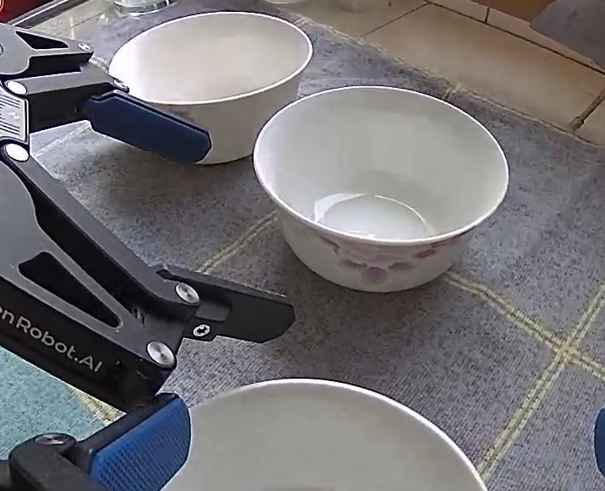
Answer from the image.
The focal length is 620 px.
camera proximity the point at (420,187) vs the point at (10,410) = The point at (10,410)
depth reading for the point at (106,475) = 98 mm
distance the point at (275,131) to the point at (106,475) = 216 mm
the point at (400,370) z distance from camera = 259 mm
the point at (9,174) camera distance = 158 mm
the point at (77,481) camera depth = 81 mm
